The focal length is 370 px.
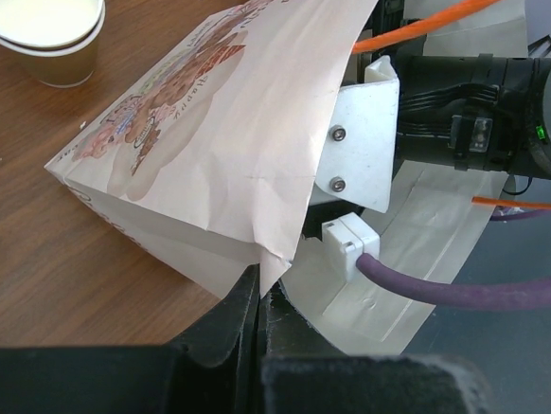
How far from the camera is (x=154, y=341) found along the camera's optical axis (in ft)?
1.17

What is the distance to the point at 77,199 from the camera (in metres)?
0.35

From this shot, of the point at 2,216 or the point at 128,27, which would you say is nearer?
the point at 2,216

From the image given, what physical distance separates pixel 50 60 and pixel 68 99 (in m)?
0.09

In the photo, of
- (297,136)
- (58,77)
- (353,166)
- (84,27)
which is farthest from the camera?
(58,77)

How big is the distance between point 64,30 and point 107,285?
0.22m

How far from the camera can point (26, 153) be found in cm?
33.6

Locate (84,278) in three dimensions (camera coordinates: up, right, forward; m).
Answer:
(-0.066, -0.176, 0.341)

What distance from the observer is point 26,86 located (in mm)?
342

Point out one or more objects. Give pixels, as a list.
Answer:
- bag (221, 142)

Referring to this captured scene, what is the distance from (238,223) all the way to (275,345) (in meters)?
0.06

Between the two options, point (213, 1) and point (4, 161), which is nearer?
point (4, 161)

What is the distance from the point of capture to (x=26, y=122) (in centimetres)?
33.9

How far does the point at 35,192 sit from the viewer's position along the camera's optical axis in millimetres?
335

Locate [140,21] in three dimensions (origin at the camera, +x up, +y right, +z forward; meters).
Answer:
(0.194, -0.141, 0.388)

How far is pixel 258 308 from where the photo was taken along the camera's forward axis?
0.10 metres

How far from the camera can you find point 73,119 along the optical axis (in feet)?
1.16

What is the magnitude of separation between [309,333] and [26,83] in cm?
38.0
